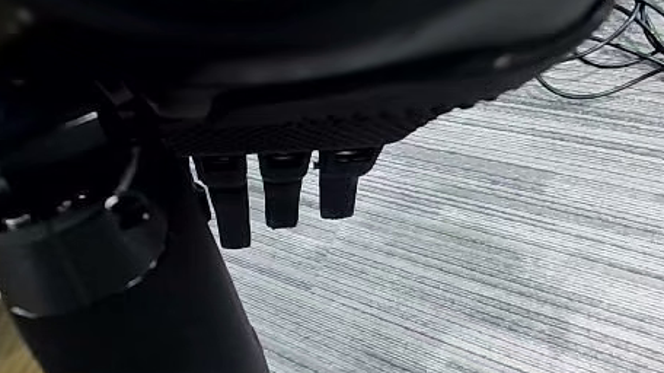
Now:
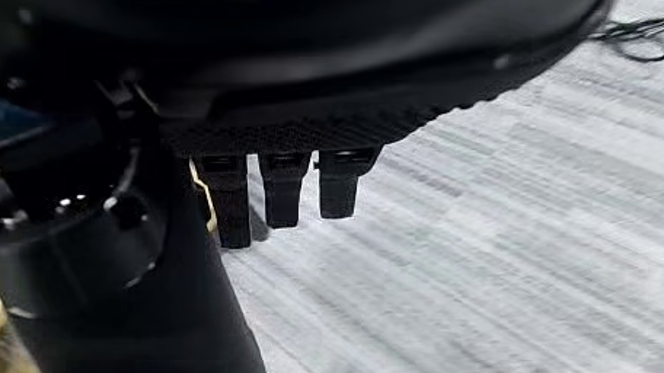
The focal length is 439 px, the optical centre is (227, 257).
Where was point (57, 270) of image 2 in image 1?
on the gripper
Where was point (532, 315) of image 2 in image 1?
[434, 310]
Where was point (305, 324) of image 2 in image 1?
hidden
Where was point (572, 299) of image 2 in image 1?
[465, 287]
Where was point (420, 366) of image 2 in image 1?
out of view
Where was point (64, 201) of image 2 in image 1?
on the gripper
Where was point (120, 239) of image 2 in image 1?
on the gripper
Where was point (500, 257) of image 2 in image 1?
[394, 261]
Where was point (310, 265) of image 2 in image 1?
hidden
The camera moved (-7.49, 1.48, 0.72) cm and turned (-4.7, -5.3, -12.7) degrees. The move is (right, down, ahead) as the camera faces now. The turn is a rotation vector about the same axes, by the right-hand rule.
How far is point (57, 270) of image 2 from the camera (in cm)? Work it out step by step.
In image 1: it moves with the camera, so can't triangulate
Depth by eye: about 5.6 cm
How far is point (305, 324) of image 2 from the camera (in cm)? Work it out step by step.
In image 1: hidden, so can't triangulate
Depth by eye: about 64.2 cm
